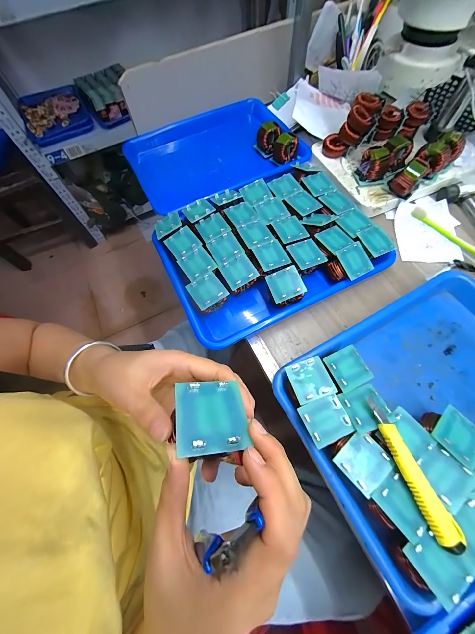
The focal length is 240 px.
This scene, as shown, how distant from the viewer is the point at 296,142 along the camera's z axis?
0.481 metres

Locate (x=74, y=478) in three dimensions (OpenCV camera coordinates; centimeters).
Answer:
(-13.8, 13.7, 20.6)

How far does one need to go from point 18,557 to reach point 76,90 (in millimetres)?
1625

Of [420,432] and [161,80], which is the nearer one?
[420,432]

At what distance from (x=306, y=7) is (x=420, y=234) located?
1.660ft

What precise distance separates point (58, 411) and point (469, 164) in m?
0.722

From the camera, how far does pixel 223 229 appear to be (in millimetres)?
377

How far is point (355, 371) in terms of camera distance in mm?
289

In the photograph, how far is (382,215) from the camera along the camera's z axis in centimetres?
44.7

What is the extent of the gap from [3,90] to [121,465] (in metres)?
1.670

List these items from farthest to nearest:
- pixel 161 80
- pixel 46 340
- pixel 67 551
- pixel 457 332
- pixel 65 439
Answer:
1. pixel 161 80
2. pixel 457 332
3. pixel 46 340
4. pixel 65 439
5. pixel 67 551

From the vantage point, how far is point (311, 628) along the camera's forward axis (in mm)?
477

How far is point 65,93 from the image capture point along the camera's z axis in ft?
3.704

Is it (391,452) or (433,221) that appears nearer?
(391,452)

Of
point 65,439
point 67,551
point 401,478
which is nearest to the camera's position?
point 67,551

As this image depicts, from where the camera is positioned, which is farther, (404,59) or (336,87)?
(336,87)

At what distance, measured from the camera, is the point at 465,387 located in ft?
1.043

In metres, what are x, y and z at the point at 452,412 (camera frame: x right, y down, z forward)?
(0.237, 0.105, 0.268)

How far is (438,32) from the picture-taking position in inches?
11.34

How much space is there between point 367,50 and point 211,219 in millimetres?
495

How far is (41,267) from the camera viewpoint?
1510mm

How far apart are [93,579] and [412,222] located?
61.3 cm

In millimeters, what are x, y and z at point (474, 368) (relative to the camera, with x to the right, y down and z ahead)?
(320, 69, 328)
